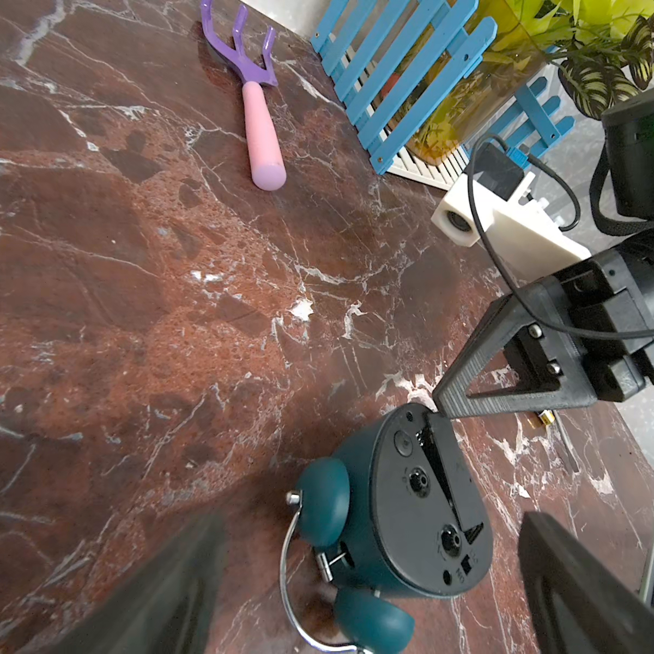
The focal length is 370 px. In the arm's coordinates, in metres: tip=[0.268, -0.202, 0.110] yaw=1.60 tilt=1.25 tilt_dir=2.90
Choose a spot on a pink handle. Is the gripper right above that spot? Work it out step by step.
Pink handle: at (265, 153)
Where the gripper would land: (223, 578)
Error right in the picture ≈ -0.042 m (measured parallel to the ground, though from here the point appears right of the landing spot)
Error up in the picture ≈ 0.246 m
Picture right, in the arm's axes = (cos(yaw), sin(yaw)) = (cos(1.60), sin(1.60)) = (-0.029, 1.000)
Picture up, in the arm's axes = (-sin(yaw), cos(yaw)) = (-1.000, -0.029)
Move = error right × picture right + error up × picture up = -0.042 × (-0.029, 1.000) + 0.246 × (-1.000, -0.029) = (-0.245, -0.049) m
Target = tip + move = (0.268, -0.202) + (-0.245, -0.049) = (0.023, -0.251) m
Length of the move = √((-0.245)² + (-0.049)²) = 0.250 m
Lined up (within 0.02 m)? 0.250 ≥ 0.02, so no
